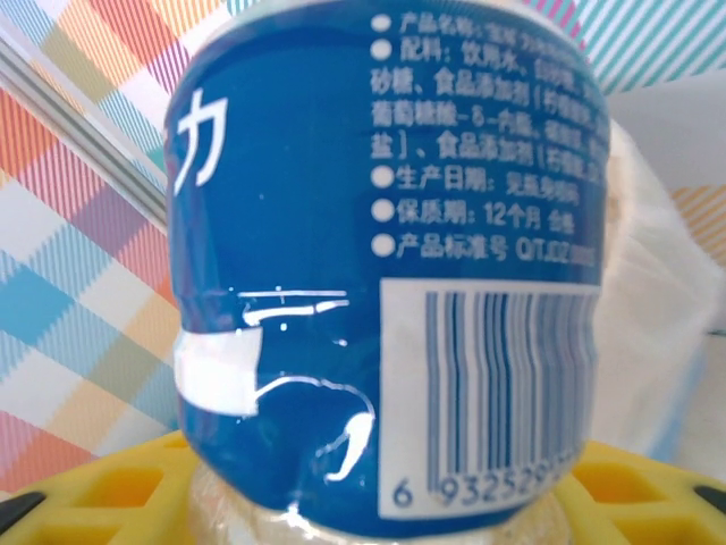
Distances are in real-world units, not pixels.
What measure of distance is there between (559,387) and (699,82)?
0.30 meters

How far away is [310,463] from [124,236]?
0.79 metres

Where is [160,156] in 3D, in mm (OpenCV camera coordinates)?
(-291, -174, 655)

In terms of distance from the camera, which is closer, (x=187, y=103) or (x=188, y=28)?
(x=187, y=103)

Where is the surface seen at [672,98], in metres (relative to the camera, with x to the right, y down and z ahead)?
(0.199, -0.111, 0.279)

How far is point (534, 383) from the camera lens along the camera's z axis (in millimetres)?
57

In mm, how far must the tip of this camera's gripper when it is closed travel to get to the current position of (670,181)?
338

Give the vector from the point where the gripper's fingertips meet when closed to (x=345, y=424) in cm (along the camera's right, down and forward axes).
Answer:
(-0.3, -1.7, -4.0)

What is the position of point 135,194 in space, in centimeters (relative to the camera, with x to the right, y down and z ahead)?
(-37.0, -13.2, 73.8)

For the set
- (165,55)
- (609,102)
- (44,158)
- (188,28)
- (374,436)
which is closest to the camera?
(374,436)

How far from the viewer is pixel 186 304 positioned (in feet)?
0.21

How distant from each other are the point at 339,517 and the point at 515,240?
1.58 inches

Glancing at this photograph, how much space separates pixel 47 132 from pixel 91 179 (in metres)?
0.09

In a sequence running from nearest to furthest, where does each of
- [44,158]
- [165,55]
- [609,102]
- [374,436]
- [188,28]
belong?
[374,436] → [609,102] → [188,28] → [165,55] → [44,158]

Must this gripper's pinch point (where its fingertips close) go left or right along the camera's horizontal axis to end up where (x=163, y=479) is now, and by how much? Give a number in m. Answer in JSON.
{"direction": "left", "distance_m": 0.031}

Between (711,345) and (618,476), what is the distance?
1.429 feet

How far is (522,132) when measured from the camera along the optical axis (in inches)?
2.24

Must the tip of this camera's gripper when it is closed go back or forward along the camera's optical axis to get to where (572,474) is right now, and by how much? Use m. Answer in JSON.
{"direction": "back", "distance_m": 0.026}

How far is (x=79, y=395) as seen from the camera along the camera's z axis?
0.69m

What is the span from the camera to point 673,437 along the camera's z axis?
36.6 centimetres

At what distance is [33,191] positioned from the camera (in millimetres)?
648

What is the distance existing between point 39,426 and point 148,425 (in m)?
0.16

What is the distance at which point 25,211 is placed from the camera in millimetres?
641

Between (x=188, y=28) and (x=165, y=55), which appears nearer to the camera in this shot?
(x=188, y=28)

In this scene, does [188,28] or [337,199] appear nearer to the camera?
[337,199]

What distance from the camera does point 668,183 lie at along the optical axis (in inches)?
12.73

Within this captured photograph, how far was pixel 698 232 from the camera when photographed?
34.3 cm
